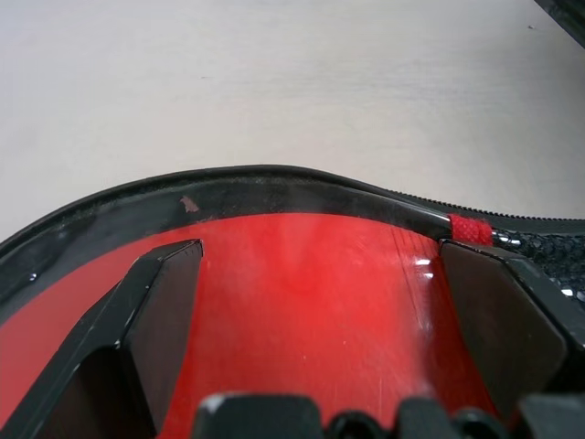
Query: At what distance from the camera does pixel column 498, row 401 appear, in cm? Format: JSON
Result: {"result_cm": 7.5}
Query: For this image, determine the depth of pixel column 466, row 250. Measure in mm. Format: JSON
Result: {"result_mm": 93}
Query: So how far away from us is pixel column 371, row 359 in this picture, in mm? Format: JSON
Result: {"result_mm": 92}
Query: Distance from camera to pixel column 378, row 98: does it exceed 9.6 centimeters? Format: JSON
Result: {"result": true}
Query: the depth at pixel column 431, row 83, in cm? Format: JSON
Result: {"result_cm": 17.0}
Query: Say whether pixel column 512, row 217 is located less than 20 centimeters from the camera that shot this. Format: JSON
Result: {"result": true}
